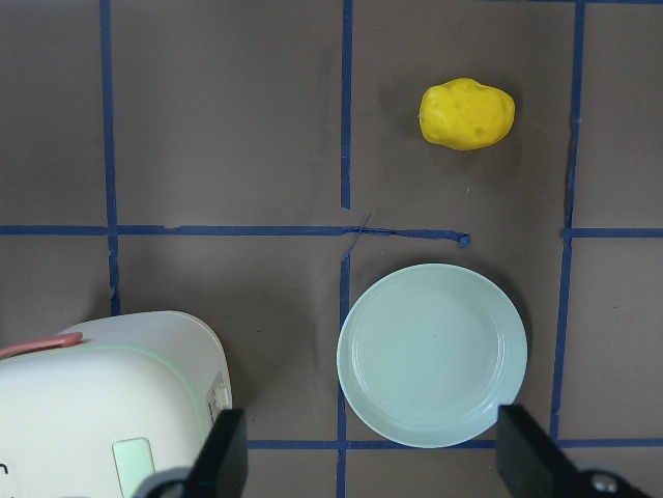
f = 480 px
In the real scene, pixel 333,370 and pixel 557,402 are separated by 25.5 centimetres, point to point.
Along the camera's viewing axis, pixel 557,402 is 53.5 centimetres out.
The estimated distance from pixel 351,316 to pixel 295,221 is 11.6 centimetres.
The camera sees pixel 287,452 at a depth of 53.7 centimetres.
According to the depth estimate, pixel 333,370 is 52.7 centimetres from the camera.
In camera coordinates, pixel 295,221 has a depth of 50.6 centimetres.
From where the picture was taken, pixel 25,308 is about 51.4 centimetres away.
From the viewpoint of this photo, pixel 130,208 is 50.2 centimetres away.
